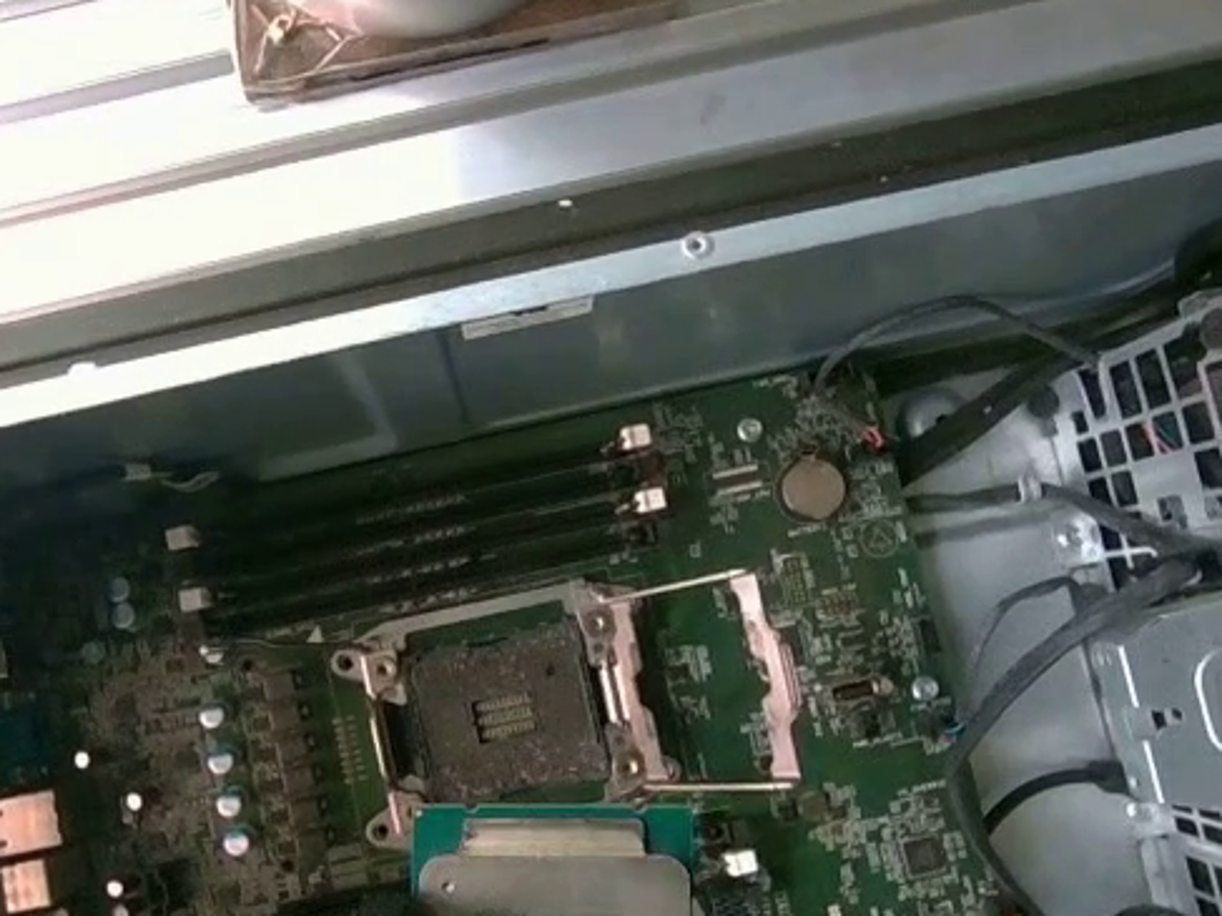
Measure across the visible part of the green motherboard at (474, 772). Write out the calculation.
True size ~ 28.4 cm
Edge pixels: (79, 844), (946, 688)
Apparent size = sqrt((946 - 79)**2 + (844 - 688)**2) = 881 px
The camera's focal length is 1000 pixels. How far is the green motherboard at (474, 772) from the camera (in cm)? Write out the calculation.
Depth = focal length * true size / apparent size = 1000 * 28.4 / 881 = 32.2 cm
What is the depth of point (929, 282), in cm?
26.7
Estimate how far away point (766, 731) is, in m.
0.32
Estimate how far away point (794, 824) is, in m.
0.32
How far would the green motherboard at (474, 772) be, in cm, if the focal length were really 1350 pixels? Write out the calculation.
Depth = focal length * true size / apparent size = 1350 * 28.4 / 881 = 43.5 cm
